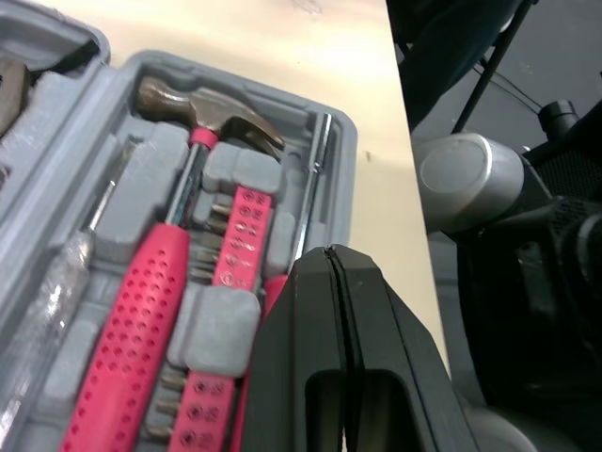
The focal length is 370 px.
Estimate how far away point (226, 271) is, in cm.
13.6
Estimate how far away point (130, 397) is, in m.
0.112
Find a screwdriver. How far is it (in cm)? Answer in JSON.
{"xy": [32, 348], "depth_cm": 11.0}
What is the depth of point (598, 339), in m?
0.201
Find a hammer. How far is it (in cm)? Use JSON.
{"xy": [205, 108], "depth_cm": 16.8}
